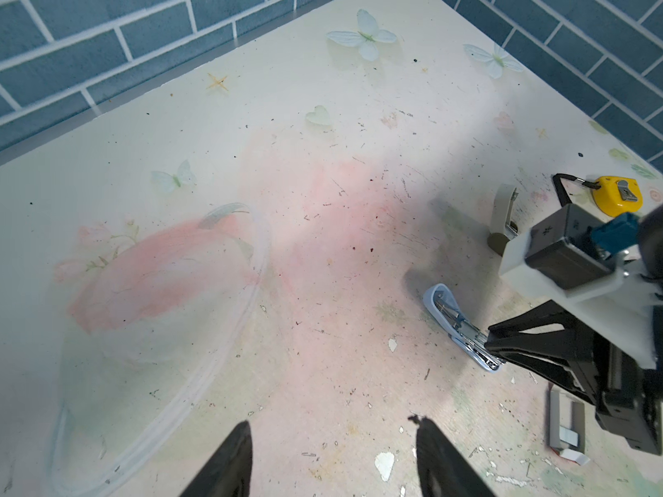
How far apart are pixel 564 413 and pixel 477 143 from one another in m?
0.34

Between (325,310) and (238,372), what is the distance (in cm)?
9.8

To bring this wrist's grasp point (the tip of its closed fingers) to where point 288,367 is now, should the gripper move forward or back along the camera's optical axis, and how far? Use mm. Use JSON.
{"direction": "forward", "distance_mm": 168}

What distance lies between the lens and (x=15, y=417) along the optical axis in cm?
21.0

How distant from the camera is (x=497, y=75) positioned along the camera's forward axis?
500 millimetres

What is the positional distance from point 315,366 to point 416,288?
0.14 metres

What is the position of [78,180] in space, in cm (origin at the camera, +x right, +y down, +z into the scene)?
(-26.3, -6.5, 29.8)

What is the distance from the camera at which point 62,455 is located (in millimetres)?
205

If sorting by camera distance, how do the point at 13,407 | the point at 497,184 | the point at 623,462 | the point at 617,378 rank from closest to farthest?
the point at 617,378
the point at 13,407
the point at 623,462
the point at 497,184

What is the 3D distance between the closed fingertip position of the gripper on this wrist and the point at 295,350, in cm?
18.2

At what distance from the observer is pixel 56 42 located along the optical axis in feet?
0.98

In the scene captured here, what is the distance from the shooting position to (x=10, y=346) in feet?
0.75

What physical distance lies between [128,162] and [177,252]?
4.62 inches

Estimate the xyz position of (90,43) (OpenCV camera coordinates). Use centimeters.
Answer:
(-25.9, -20.5, 32.0)

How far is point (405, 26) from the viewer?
1.669ft

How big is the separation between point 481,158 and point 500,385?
290 mm

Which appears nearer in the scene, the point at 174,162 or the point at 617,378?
the point at 617,378

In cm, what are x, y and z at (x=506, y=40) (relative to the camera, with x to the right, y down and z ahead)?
(34.9, -38.5, 59.0)

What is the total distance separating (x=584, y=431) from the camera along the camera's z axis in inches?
11.06

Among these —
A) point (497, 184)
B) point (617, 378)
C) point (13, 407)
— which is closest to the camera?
point (617, 378)

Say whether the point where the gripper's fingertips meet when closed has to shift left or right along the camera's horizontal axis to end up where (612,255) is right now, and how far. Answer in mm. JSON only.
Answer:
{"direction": "right", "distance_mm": 143}

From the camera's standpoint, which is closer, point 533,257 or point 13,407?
point 533,257

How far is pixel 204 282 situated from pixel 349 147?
9.40 inches

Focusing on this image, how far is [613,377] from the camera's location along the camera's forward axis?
0.510ft

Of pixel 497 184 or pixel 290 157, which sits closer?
pixel 290 157

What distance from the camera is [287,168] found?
0.35 metres

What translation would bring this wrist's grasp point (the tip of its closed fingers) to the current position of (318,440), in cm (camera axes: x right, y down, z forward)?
(-1.2, 10.2, 14.8)
